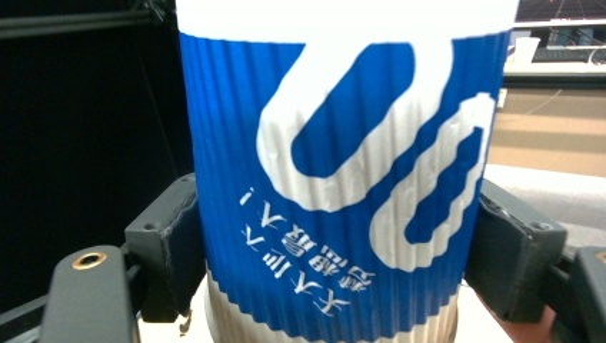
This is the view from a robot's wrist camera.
Could you estimate how far the ribbed blue-and-white cup at pixel (343, 177) is from the camera? -> Somewhere near 4.9 cm.
I'm trying to tell which is farther from the camera, the surface at (157, 246) or the surface at (183, 130). -> Looks like the surface at (183, 130).
I want to know how far the surface at (26, 207) is from the camera. -> It's roughly 83.0 cm from the lens.
